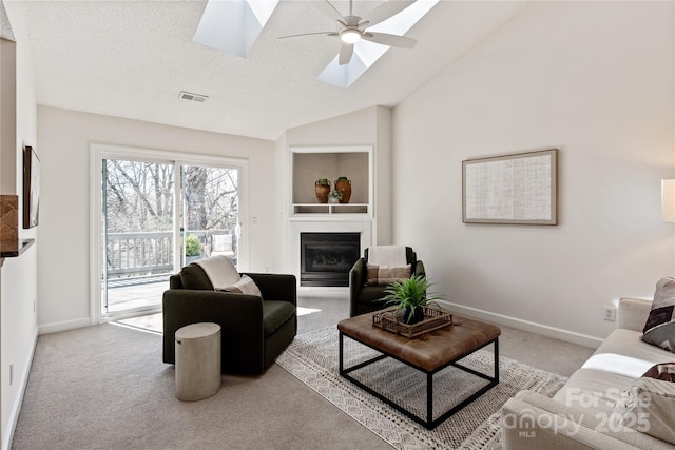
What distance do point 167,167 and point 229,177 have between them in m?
0.86

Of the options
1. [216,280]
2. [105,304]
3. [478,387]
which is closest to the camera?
[478,387]

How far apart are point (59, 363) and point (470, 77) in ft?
16.4

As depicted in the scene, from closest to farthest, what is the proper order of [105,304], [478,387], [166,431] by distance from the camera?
[166,431] < [478,387] < [105,304]

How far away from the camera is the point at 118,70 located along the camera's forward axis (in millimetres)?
3164

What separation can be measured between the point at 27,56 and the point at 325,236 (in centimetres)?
356

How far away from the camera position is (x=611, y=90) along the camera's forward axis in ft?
9.84

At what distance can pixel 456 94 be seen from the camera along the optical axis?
416 centimetres

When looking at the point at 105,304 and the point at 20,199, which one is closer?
the point at 20,199

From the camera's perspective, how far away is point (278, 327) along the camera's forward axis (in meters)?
2.86

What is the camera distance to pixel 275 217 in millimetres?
5383

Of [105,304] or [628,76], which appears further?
[105,304]

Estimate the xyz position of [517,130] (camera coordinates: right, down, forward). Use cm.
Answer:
(191, -101, 361)

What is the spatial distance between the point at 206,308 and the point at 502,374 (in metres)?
2.33

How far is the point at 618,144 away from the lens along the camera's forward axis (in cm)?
296

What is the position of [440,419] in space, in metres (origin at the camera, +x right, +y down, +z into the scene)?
(0.61, 1.16, 2.01)

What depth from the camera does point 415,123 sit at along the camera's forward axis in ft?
15.3

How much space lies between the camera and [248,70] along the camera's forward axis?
11.6 feet

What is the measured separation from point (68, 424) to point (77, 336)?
1739 millimetres

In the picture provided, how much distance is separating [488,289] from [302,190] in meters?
3.06

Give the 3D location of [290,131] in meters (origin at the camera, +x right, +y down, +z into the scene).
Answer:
(-0.69, -1.38, 4.98)

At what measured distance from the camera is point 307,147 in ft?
16.3

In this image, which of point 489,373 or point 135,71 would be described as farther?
point 135,71
